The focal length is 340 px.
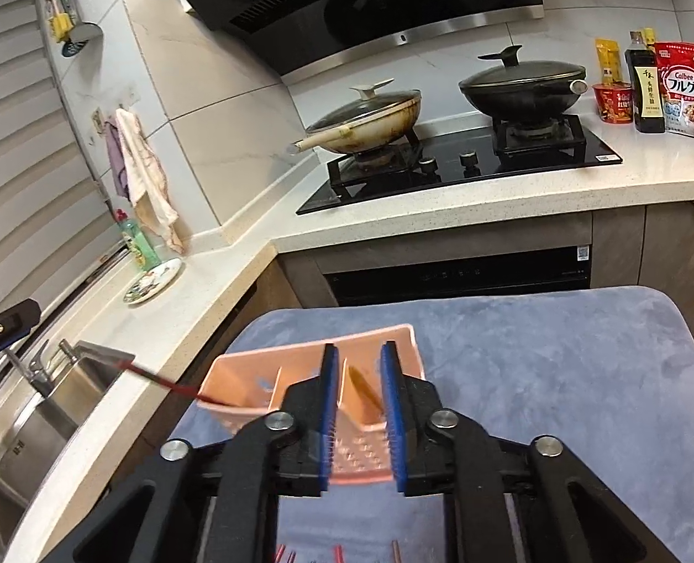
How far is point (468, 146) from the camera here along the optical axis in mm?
811

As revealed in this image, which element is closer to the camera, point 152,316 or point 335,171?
point 152,316

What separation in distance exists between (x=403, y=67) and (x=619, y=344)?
39.68 inches

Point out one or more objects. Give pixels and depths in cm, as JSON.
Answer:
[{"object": "pink utensil holder", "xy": [268, 386], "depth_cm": 31.6}, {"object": "tabletop", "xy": [577, 397], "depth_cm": 27.9}]

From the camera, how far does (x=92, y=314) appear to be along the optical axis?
847mm

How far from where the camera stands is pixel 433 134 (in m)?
1.028

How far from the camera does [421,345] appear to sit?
1.409ft

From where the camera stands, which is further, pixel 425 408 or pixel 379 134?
pixel 379 134

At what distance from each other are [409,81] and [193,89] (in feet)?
2.189

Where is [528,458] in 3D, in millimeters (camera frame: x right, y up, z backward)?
(38, -38, -58)

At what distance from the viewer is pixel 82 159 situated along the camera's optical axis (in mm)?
832

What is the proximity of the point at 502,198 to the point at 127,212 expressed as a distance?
102.3 cm

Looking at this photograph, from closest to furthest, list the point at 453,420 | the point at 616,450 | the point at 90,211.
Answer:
the point at 453,420, the point at 616,450, the point at 90,211

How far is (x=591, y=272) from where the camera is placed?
563 millimetres

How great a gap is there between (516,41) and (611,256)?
724 mm

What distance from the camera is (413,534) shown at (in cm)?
23.9

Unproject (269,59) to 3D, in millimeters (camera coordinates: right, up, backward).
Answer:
(-265, 732, -945)

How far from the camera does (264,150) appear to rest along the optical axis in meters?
0.987
